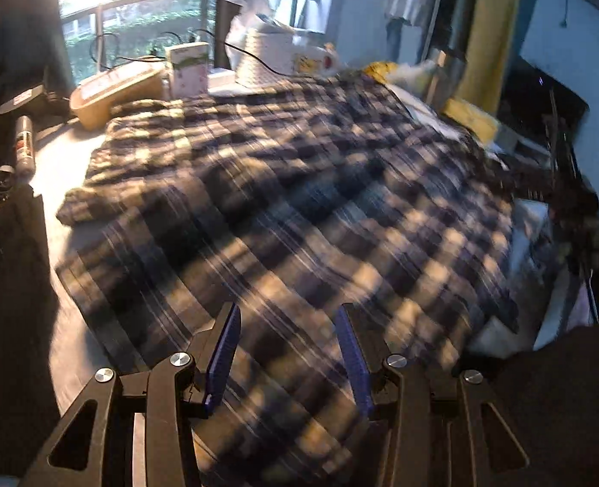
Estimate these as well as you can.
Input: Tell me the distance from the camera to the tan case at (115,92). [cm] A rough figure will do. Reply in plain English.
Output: Close to 27 centimetres.
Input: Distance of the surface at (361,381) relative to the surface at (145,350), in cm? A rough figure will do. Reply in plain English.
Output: approx 11 centimetres
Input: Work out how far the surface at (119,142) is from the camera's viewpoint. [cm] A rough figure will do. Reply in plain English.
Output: I'd estimate 24 centimetres.
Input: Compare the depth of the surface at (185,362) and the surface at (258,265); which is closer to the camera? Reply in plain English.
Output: The closer one is the surface at (185,362).
